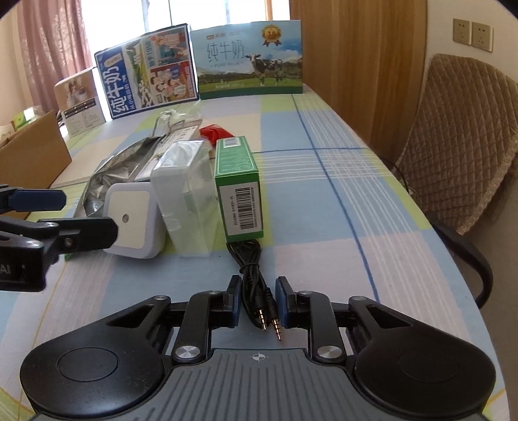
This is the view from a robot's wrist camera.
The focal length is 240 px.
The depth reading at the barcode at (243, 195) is 166mm.
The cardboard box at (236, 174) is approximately 29mm in width.
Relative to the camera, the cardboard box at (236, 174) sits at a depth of 157mm.
